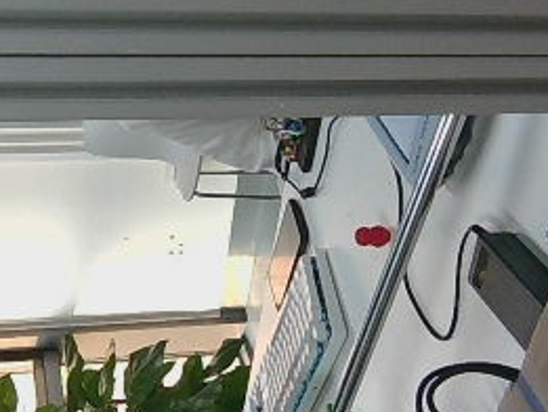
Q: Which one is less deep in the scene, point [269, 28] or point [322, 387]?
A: That would be point [269, 28].
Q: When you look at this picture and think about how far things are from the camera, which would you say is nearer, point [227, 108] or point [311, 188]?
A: Point [227, 108] is nearer the lens.
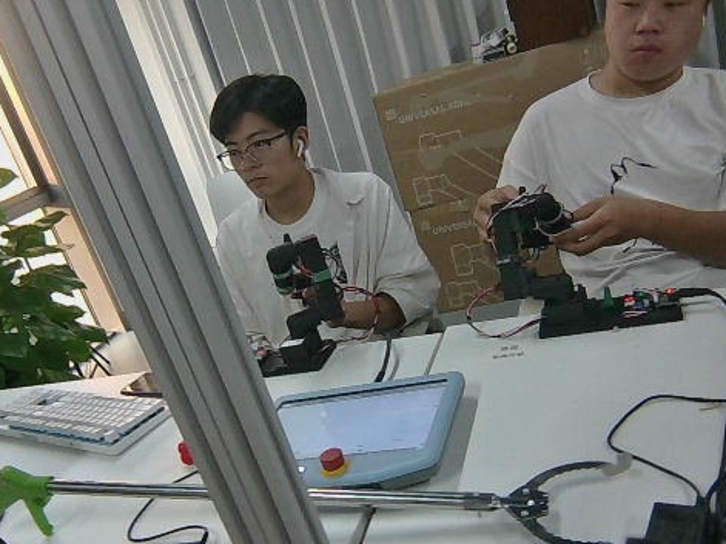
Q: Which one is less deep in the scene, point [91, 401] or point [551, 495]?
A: That would be point [551, 495].
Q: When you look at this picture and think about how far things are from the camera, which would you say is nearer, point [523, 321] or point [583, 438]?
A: Point [583, 438] is nearer the lens.
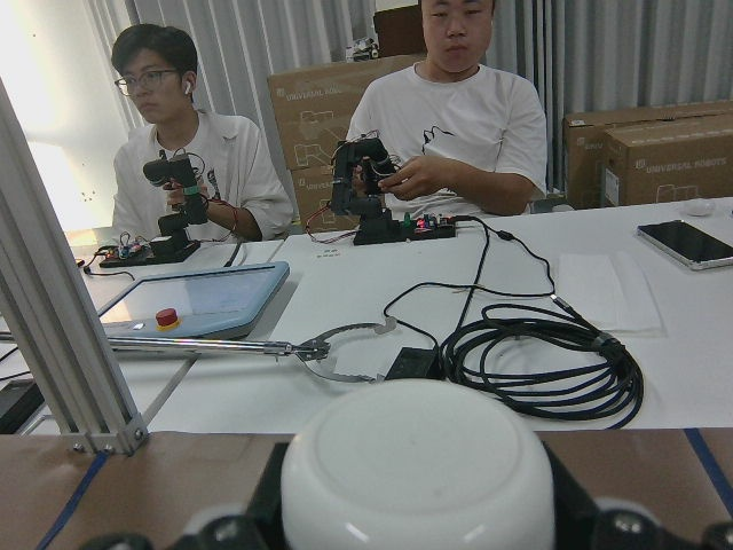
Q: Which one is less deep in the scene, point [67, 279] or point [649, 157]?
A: That would be point [67, 279].
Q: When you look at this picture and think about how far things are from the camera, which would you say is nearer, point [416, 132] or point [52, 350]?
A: Point [52, 350] is nearer the lens.
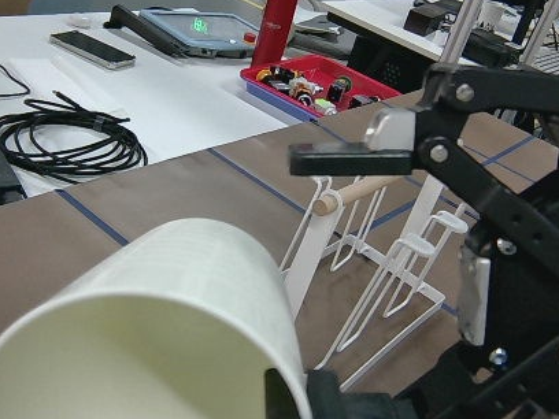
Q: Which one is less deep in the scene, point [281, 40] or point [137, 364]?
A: That would be point [137, 364].
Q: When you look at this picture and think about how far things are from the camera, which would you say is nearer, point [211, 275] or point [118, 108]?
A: Point [211, 275] is nearer the lens.
